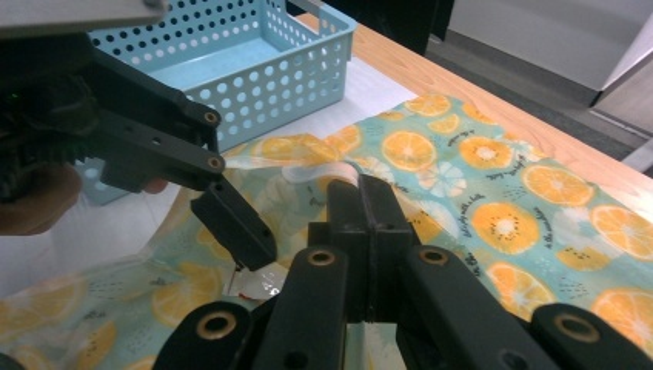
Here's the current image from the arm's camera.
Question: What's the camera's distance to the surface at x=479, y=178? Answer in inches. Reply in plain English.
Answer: Approximately 11 in.

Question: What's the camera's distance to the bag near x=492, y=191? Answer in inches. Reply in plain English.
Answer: Approximately 11 in.

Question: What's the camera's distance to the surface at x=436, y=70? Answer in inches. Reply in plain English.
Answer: Approximately 18 in.

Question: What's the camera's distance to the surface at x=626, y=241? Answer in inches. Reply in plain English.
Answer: Approximately 10 in.

